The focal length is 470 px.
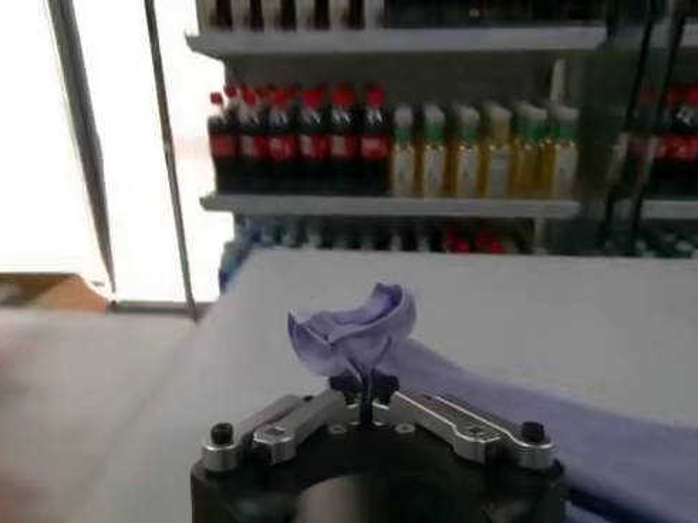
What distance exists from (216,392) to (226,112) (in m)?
0.876

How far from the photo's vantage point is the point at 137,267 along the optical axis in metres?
1.931

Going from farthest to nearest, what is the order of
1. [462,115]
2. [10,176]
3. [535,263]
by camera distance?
[10,176], [462,115], [535,263]

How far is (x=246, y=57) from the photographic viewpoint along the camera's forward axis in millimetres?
1318

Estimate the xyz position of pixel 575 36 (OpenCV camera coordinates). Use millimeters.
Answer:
(455, -453, 962)

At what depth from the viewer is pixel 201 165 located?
1.621m

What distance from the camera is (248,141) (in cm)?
108.0

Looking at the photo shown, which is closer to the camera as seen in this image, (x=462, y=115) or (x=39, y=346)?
(x=39, y=346)

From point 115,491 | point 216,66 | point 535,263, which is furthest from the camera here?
point 216,66

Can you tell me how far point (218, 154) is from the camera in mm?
1101

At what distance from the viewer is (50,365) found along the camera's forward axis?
381 millimetres

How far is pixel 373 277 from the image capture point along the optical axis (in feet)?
1.765

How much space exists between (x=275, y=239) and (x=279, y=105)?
37.6cm

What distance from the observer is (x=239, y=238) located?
1.377m

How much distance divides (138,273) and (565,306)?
1.832 m

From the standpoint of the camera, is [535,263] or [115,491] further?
[535,263]

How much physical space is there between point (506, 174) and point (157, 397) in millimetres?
935

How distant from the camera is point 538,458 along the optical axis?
0.532 ft

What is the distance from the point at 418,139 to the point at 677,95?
571 millimetres

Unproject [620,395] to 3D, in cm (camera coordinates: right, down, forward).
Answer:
(20.2, 10.0, 35.3)

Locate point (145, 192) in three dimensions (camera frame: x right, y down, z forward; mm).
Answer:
(-794, -268, 1805)

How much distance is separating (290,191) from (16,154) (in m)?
1.331

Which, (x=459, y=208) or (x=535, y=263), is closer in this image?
(x=535, y=263)
